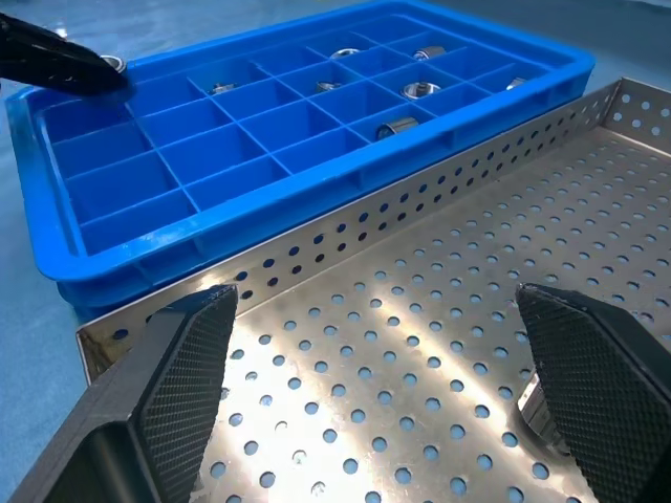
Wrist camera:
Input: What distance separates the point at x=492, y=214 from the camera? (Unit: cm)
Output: 28.1 centimeters
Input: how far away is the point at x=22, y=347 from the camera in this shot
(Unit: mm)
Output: 224 millimeters
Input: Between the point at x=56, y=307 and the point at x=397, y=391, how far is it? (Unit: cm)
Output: 20.1 centimeters
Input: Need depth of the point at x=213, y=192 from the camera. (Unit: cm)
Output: 25.7 centimeters
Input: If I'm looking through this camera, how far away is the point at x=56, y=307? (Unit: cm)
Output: 24.1 centimeters
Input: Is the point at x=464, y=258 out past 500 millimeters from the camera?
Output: nope
